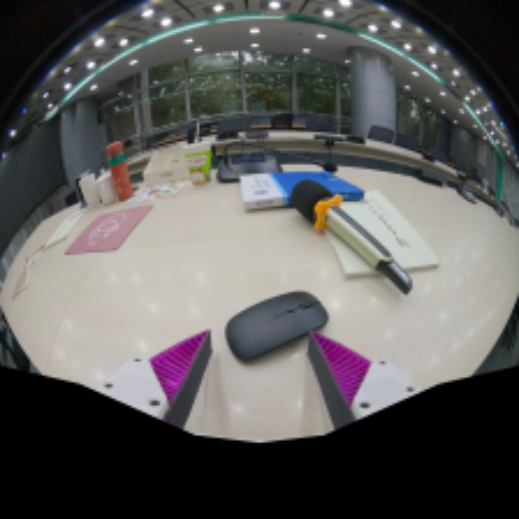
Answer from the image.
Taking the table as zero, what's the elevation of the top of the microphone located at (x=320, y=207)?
It reaches 71 millimeters.
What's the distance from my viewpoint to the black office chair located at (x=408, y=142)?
The depth is 2862 millimeters.
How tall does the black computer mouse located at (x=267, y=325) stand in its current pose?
Its top is 22 millimeters up.
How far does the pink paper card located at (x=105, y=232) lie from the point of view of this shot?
It's 412 millimeters away.
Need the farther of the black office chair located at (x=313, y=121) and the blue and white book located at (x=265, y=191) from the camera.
That's the black office chair.
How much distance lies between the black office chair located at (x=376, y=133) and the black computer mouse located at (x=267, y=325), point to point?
Close to 3735 millimeters.
